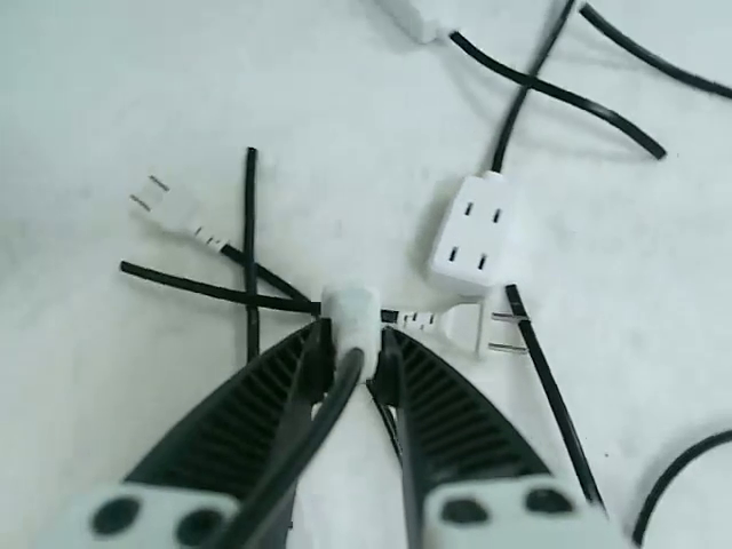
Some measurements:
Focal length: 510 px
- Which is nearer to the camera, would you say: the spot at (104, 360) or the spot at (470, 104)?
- The spot at (104, 360)
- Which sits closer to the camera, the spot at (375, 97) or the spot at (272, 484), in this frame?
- The spot at (272, 484)
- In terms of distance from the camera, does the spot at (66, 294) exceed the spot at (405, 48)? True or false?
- False
